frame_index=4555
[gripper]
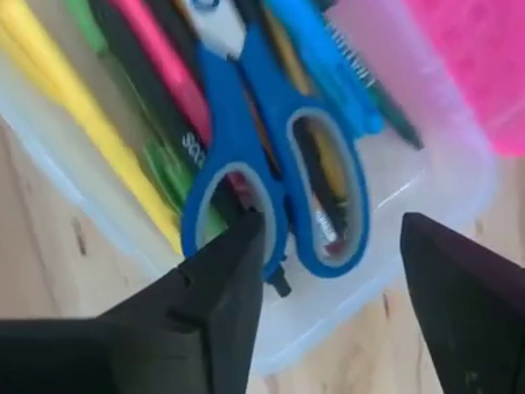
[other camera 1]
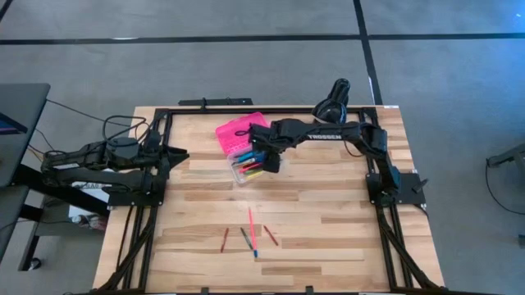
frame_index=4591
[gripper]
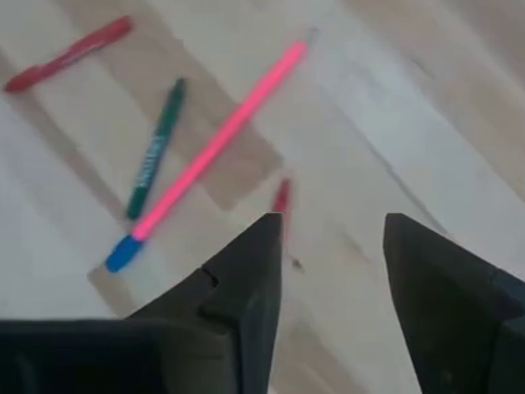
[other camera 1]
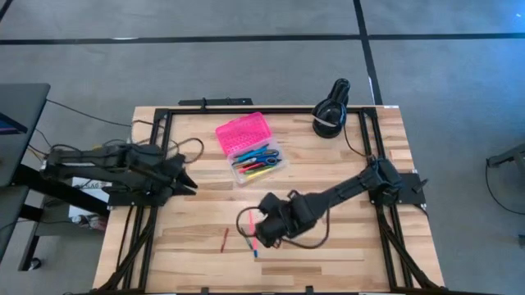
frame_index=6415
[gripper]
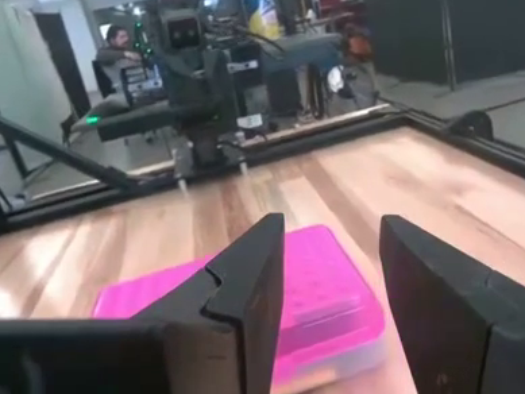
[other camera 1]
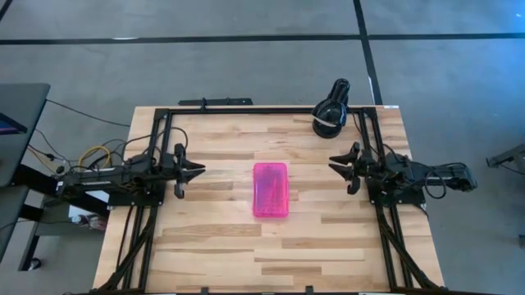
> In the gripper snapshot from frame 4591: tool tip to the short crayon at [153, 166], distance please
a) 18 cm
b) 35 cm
a)
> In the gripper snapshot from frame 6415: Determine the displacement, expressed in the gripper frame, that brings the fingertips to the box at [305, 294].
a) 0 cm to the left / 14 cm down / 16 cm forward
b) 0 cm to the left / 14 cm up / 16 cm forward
a)
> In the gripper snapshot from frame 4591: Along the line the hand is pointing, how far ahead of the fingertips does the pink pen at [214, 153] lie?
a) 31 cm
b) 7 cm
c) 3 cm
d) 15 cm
d)
